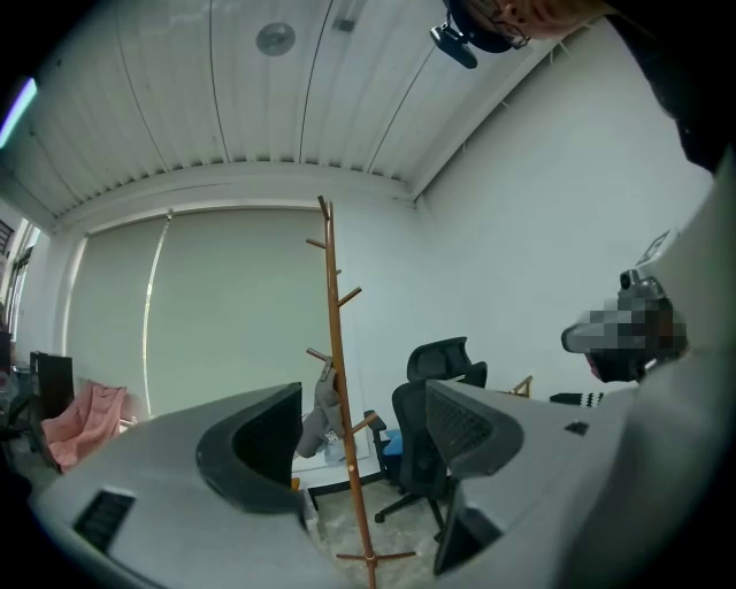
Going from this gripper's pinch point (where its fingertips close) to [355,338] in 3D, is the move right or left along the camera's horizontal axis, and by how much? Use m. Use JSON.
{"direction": "left", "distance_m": 0.110}

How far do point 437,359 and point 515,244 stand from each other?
3.691 ft

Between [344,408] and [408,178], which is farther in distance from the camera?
[408,178]

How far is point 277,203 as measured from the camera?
5.097ft

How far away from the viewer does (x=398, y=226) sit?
1836mm

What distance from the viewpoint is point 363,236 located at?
164.4 cm

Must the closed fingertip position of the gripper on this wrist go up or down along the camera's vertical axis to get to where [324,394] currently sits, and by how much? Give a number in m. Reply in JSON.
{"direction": "down", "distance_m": 0.218}

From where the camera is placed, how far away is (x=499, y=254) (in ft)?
3.93

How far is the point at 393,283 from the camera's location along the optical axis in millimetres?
1631

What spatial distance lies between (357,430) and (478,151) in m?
2.21

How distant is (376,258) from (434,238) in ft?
2.44

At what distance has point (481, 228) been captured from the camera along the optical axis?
4.338ft

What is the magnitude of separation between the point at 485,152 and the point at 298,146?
1.76 meters

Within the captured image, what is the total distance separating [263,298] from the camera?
1368 millimetres

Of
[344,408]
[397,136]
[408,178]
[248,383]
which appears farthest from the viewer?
[408,178]

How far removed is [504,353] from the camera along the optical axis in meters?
1.17

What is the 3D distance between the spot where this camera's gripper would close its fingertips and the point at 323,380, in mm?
416

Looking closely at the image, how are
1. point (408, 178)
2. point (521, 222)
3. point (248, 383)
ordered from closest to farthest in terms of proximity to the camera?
point (521, 222)
point (248, 383)
point (408, 178)

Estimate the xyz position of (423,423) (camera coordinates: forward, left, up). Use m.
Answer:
(0.678, -0.257, -0.602)

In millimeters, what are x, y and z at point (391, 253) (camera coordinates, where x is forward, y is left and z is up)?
(1706, -232, 416)

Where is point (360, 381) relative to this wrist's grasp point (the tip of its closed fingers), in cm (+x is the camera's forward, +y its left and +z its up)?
(119.9, 7.2, -64.4)

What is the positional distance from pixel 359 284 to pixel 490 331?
1.21m

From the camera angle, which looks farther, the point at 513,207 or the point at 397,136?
the point at 397,136

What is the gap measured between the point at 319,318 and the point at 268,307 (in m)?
0.45

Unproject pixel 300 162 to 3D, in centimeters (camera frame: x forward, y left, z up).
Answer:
(148.7, 70.8, 138.5)

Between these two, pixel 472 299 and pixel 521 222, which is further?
pixel 472 299

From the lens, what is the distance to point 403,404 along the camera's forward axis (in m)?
0.66
